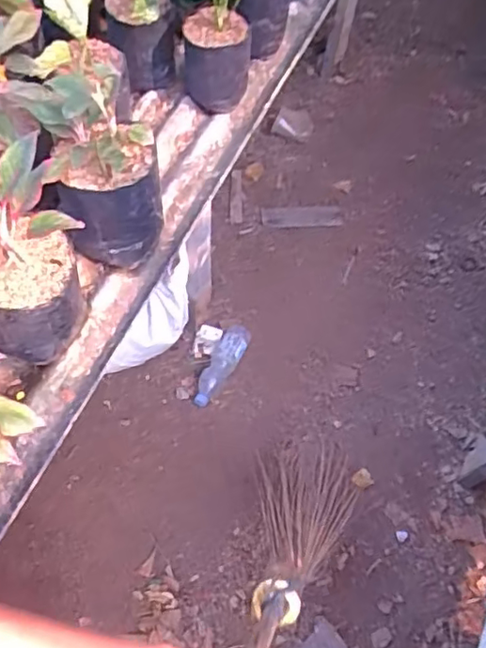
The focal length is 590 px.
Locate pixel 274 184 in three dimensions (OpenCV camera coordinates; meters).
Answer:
(0.080, -0.368, 1.696)

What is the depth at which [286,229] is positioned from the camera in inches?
64.89

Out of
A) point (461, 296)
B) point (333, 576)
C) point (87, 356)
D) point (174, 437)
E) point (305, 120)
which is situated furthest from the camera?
point (305, 120)

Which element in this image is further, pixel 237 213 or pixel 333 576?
pixel 237 213

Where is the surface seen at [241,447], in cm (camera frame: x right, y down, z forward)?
(-0.4, 29.2, 137.6)

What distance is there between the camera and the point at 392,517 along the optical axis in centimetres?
130.0

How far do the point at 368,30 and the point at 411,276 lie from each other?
2.532 feet

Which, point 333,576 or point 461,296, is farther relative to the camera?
point 461,296

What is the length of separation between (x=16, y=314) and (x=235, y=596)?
0.791m

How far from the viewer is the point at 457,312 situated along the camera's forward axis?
5.069ft

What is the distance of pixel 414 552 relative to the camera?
49.23 inches

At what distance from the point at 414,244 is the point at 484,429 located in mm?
516

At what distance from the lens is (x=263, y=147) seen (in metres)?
1.743

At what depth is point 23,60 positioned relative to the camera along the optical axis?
862 mm

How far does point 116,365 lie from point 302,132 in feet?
2.884

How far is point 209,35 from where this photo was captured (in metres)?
1.028

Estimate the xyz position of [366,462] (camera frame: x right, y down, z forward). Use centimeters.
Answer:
(28.5, 32.2, 136.5)

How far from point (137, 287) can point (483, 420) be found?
2.908 feet

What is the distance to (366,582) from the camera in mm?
1223

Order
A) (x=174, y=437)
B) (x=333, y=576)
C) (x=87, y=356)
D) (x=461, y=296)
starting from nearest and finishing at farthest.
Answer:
(x=87, y=356)
(x=333, y=576)
(x=174, y=437)
(x=461, y=296)

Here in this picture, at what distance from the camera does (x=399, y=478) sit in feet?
4.421

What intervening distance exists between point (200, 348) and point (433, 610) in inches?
31.11

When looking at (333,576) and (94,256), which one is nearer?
(94,256)
